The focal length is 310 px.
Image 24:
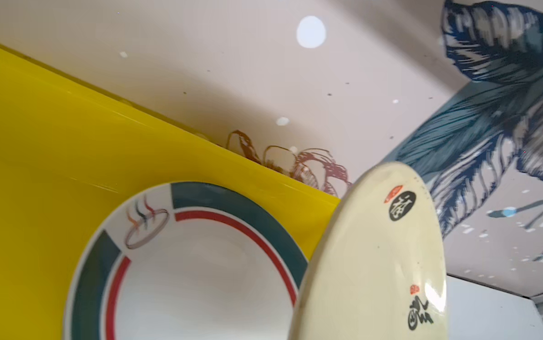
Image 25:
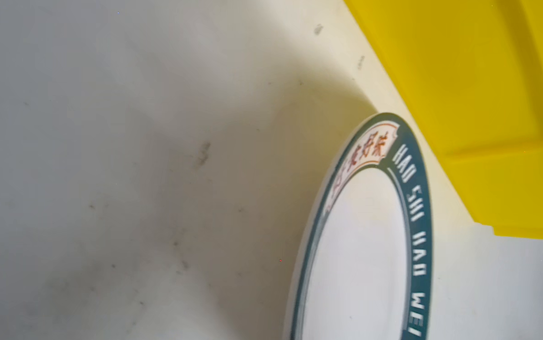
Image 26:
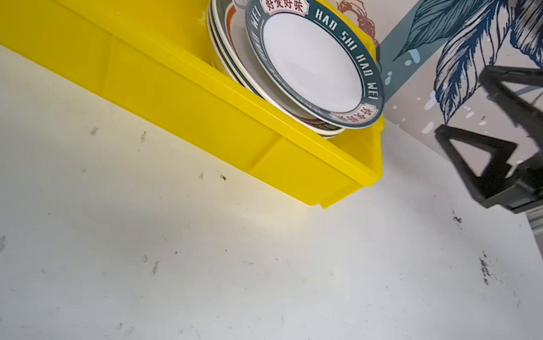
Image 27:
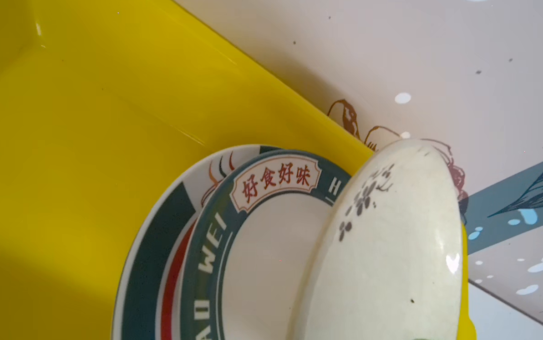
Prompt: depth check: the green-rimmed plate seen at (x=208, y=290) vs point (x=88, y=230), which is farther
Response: point (x=88, y=230)

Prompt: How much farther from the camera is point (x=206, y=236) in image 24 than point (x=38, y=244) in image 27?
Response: 6.8 cm

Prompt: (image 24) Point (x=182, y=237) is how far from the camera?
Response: ~24.8 cm

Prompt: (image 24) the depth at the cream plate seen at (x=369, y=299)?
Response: ~13.7 cm

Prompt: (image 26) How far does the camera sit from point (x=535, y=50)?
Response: ~47.9 cm

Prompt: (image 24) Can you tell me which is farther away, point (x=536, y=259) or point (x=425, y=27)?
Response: point (x=536, y=259)

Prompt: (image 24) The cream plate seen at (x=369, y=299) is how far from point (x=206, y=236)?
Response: ~15.8 cm

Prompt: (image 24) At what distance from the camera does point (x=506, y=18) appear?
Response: ~23.9 cm

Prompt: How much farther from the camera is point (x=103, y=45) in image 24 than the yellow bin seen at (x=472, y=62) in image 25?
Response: 5.9 cm

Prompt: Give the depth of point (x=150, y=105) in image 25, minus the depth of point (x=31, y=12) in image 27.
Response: -9.9 cm

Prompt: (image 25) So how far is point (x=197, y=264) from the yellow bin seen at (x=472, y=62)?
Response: ~18.7 cm

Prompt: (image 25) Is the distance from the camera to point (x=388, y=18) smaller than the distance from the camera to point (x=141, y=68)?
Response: no

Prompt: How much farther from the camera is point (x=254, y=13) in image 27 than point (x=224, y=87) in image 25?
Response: 7.7 cm

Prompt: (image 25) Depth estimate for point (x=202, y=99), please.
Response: ~13.4 cm

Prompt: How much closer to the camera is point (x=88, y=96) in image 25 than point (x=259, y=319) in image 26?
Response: 16.4 cm

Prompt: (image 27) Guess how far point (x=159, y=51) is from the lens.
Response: ~21.1 cm

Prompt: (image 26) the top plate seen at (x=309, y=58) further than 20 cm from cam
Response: yes

